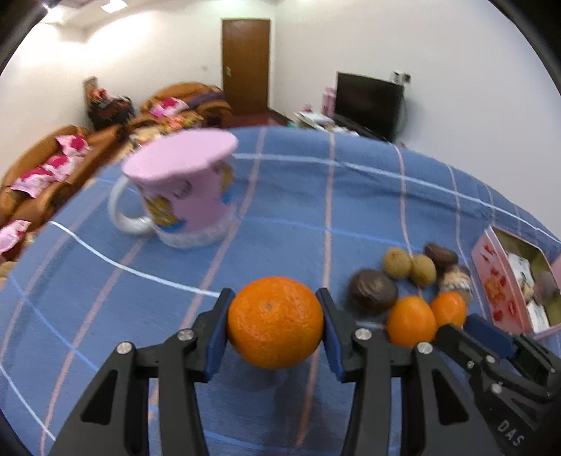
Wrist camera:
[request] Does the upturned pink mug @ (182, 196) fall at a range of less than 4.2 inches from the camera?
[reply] No.
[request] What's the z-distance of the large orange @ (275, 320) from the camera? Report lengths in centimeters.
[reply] 8.5 centimeters.
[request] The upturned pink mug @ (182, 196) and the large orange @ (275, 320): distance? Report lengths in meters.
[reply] 0.112 meters.
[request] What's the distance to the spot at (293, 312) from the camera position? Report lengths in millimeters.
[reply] 88 millimeters.
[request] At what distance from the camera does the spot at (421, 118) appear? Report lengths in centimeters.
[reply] 102.1 centimeters.
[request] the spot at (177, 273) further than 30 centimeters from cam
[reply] No.
